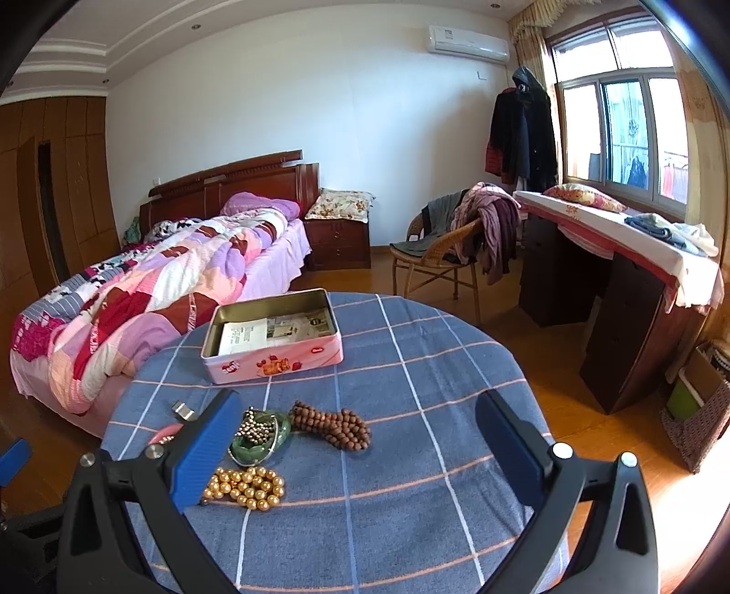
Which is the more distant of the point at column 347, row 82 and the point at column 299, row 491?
The point at column 347, row 82
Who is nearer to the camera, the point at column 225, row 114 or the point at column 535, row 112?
The point at column 535, row 112
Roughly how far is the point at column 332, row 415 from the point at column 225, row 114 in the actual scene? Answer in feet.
9.7 ft
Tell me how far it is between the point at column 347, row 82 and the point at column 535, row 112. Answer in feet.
5.4 ft
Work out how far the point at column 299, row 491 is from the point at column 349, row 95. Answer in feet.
9.0 ft
